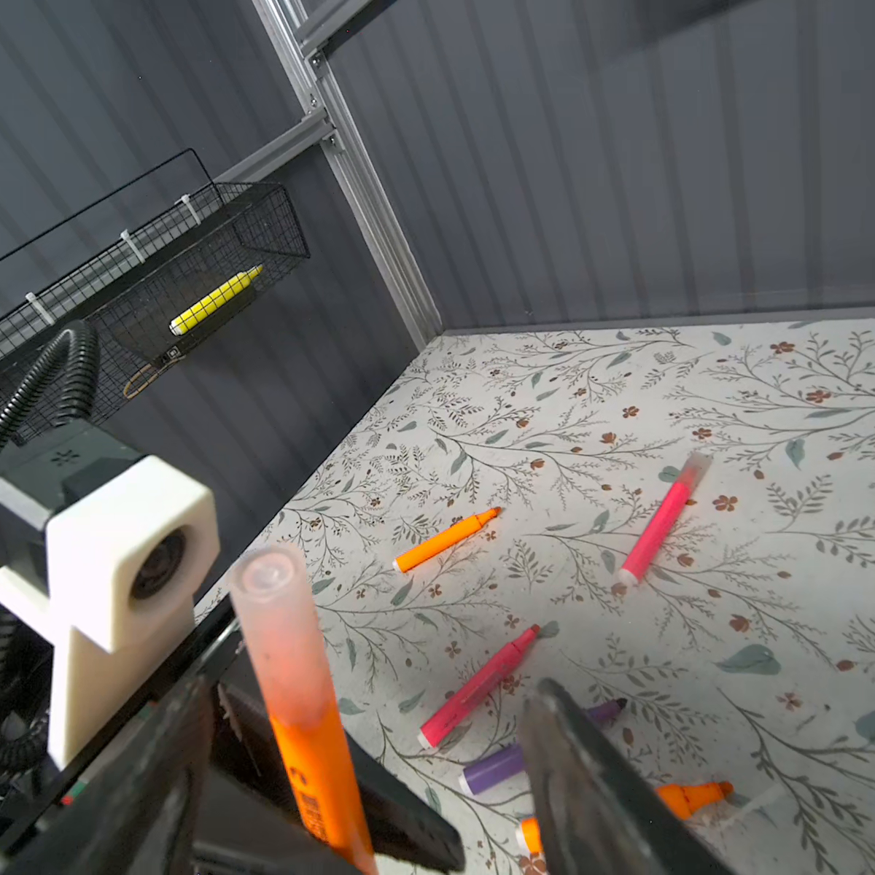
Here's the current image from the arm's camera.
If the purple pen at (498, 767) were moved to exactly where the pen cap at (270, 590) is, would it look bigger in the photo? yes
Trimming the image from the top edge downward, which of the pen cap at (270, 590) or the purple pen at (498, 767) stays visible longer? the purple pen
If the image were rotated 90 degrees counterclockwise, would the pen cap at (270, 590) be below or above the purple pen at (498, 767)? below
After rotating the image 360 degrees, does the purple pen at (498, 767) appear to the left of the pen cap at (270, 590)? no
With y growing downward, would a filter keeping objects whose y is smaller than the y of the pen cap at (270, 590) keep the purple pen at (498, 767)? no
